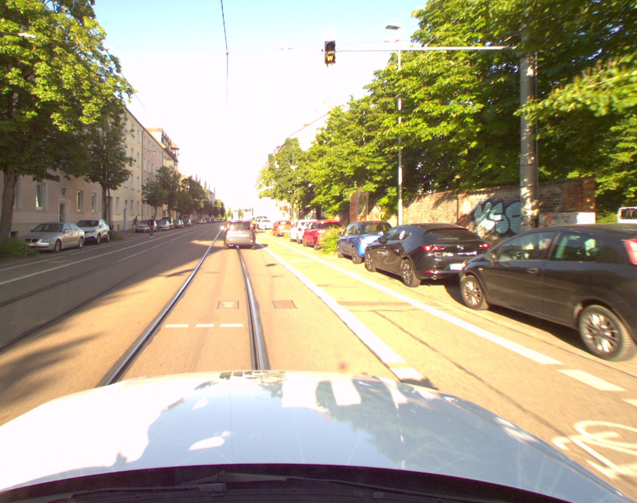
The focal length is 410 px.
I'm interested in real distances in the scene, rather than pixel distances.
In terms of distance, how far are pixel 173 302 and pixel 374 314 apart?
352 cm

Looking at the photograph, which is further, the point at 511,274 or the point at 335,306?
the point at 335,306

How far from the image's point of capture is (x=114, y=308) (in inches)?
253

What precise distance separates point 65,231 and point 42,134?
5.11 meters

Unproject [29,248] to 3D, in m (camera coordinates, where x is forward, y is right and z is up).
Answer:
(15.14, -12.01, 0.05)

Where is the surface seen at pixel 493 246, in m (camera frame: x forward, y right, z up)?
(7.26, 2.76, 0.10)

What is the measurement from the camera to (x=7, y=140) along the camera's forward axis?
40.9 feet

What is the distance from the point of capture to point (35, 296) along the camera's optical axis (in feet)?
23.9

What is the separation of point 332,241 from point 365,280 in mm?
8095

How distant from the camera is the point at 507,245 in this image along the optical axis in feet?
22.8

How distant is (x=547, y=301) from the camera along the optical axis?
21.0ft

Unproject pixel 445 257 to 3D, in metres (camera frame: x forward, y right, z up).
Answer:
(9.37, 2.60, -0.09)

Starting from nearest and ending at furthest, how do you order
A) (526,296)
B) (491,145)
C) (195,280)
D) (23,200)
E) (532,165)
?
1. (526,296)
2. (195,280)
3. (532,165)
4. (491,145)
5. (23,200)

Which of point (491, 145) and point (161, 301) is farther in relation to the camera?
point (491, 145)

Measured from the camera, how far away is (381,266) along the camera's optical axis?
11673 mm

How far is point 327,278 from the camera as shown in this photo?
1078 centimetres

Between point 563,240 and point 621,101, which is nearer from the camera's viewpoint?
point 563,240

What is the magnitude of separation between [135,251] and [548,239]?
1607 cm

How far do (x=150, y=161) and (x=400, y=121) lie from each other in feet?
165

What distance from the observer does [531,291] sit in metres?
6.30

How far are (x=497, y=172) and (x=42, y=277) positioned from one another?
1440cm

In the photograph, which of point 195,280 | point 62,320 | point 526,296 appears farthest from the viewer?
point 195,280

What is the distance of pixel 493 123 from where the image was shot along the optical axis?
13992 millimetres
